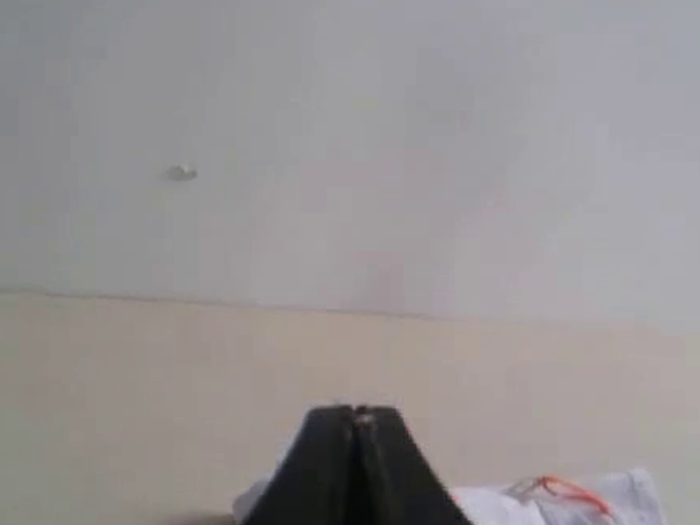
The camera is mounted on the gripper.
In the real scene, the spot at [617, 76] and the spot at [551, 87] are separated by 6.7 cm, point to point.
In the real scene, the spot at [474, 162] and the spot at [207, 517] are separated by 40.5 cm, point to point.
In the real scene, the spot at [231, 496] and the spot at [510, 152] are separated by 41.0 cm, point to point.
